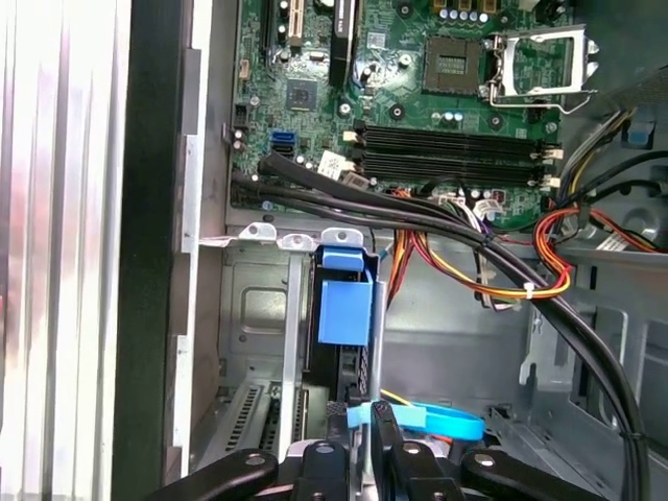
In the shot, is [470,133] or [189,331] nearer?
[189,331]

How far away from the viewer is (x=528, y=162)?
30.8 cm

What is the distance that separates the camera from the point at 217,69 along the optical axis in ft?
0.852

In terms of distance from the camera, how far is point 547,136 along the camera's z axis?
31.1cm

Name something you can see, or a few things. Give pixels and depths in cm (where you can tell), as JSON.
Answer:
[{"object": "blue ribbon cable", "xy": [438, 421]}, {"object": "cage walls", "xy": [256, 303], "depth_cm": 32.3}]

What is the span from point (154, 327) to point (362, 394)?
90 mm

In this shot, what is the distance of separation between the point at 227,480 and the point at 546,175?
0.295m

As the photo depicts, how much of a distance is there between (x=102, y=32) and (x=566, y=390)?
42.5 centimetres

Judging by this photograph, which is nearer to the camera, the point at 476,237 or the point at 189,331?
the point at 189,331

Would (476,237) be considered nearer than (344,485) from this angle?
No

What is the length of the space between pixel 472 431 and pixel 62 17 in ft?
1.276

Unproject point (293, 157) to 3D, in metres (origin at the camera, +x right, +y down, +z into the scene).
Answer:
(-0.030, -0.072, 0.302)

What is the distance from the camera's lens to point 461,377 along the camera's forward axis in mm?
337

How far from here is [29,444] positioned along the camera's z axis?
12.91 inches

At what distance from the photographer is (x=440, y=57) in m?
0.305

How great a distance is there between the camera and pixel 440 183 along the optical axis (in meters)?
0.298

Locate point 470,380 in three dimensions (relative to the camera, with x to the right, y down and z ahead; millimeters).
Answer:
(112, 103, 337)

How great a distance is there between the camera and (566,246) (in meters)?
0.291
